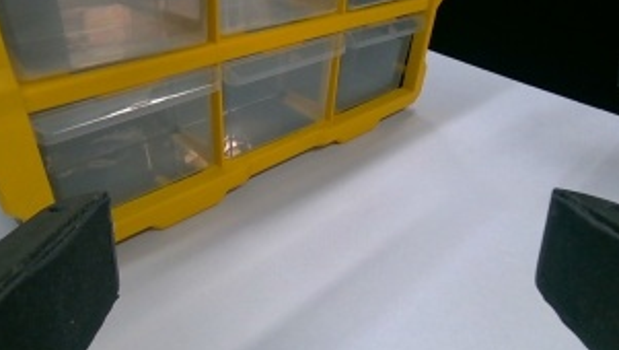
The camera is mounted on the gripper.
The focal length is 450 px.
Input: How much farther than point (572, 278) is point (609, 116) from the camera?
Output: The depth gap between point (572, 278) and the farther point (609, 116) is 44 centimeters.
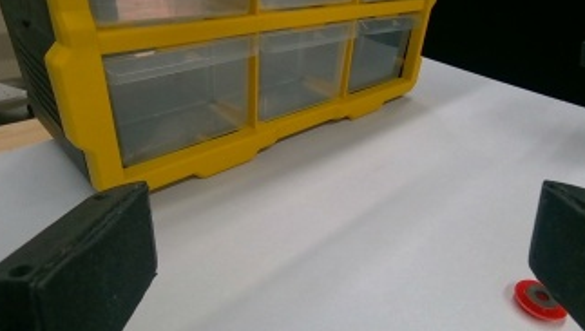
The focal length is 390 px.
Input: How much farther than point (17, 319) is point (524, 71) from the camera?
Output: The depth gap between point (17, 319) and the farther point (524, 71) is 82 centimeters.
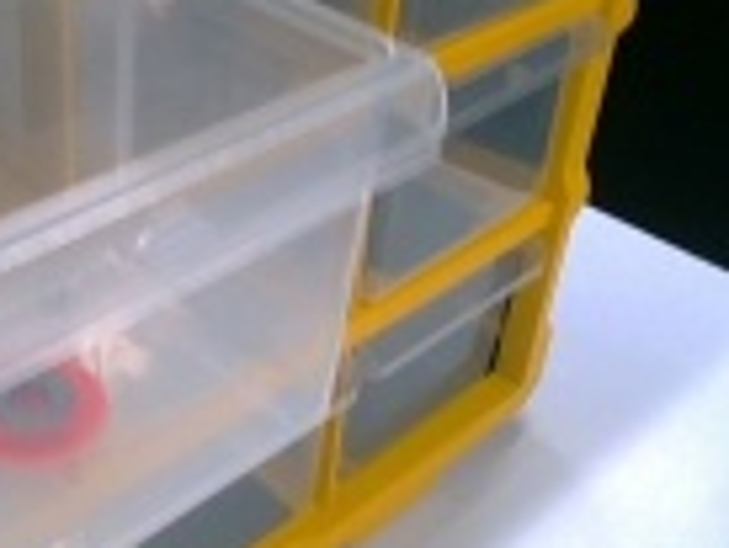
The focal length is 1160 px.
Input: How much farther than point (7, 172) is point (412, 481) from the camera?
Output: The depth gap between point (7, 172) and the farther point (412, 481) is 28 centimeters.
